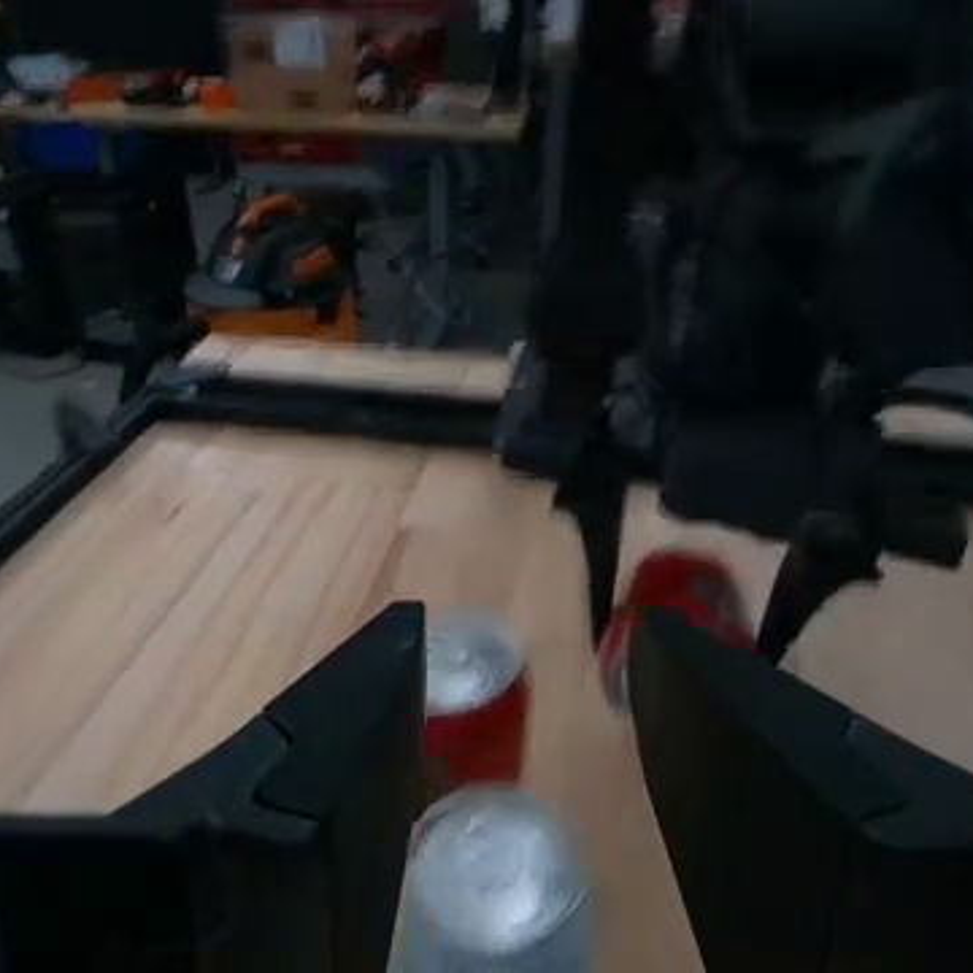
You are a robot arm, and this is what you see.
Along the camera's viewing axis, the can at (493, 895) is 253 mm out.
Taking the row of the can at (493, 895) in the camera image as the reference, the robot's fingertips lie above it.
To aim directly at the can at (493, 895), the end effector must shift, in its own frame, down.
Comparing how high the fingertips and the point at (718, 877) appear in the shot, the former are higher.
